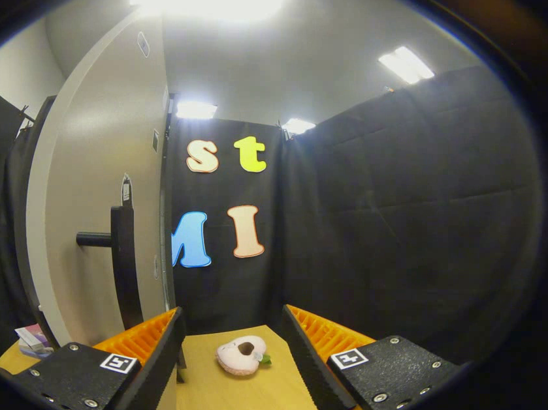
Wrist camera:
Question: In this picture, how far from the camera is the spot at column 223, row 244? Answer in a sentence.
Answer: The spot at column 223, row 244 appears at a camera distance of 93.2cm.

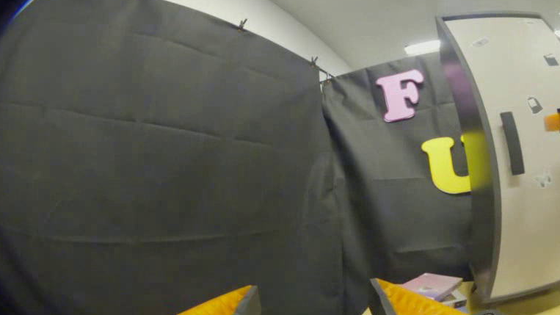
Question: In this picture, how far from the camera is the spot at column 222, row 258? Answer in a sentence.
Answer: The spot at column 222, row 258 appears at a camera distance of 68.6cm.

